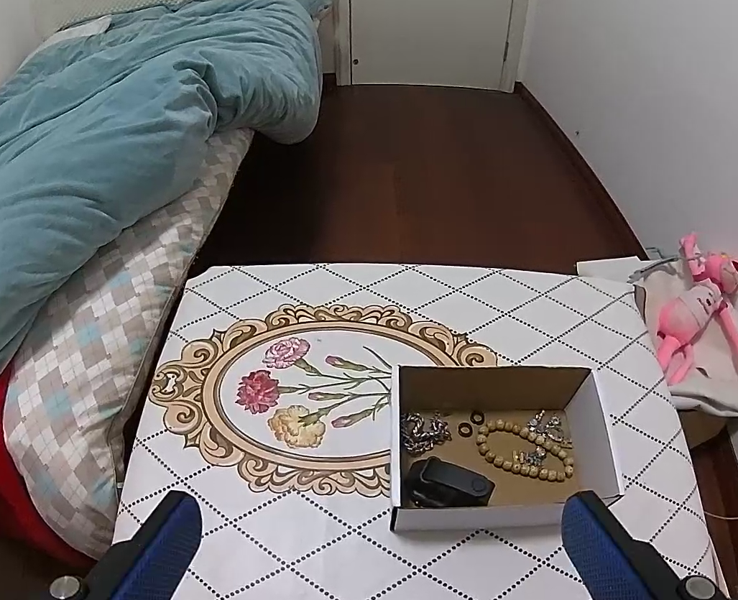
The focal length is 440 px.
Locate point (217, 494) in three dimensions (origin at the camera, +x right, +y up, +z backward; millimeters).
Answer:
(-133, -163, -338)

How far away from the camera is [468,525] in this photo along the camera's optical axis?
0.307m

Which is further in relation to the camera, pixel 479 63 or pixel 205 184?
pixel 479 63

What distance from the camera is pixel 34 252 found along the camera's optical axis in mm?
372

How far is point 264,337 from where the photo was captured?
0.454 meters

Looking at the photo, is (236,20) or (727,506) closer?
(727,506)

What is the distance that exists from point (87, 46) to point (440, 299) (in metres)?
1.718

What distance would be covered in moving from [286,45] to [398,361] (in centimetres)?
110.0

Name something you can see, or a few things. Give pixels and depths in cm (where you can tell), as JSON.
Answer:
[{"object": "teal quilt", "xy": [38, 187], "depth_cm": 39.3}, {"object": "white cardboard box", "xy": [606, 431], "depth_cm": 30.4}, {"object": "tan bead bracelet", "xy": [523, 449]}, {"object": "silver chain", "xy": [424, 432]}, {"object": "table", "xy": [347, 596], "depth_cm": 28.1}, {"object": "checked pillow", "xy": [103, 366], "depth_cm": 41.2}]

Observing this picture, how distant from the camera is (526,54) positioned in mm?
1923

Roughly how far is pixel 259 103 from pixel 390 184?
2.355ft

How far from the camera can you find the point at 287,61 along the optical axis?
105.4 cm

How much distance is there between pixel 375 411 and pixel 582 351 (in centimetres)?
23.8

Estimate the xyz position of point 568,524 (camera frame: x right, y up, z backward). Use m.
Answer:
(0.053, -0.057, -0.096)

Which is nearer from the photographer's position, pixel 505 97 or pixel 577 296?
pixel 577 296

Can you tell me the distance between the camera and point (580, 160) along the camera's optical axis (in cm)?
150.1

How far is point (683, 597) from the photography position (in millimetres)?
52

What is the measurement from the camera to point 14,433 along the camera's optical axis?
12.80 inches
